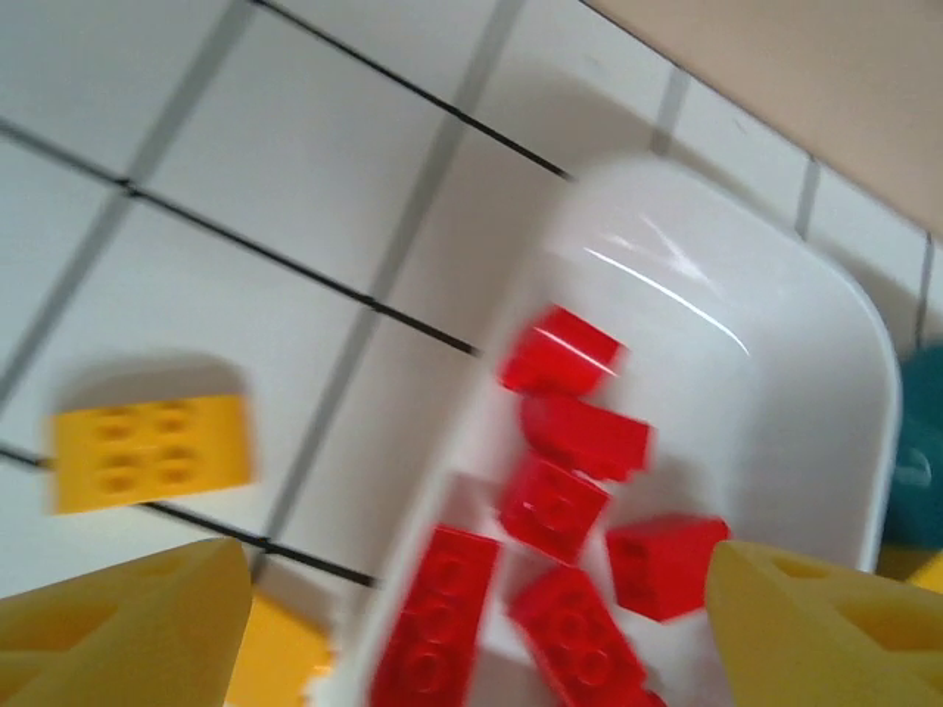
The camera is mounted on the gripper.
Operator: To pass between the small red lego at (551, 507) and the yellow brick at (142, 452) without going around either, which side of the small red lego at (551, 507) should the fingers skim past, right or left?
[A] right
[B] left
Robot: B
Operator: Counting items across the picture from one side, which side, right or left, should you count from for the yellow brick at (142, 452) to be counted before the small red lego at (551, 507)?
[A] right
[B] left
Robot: B
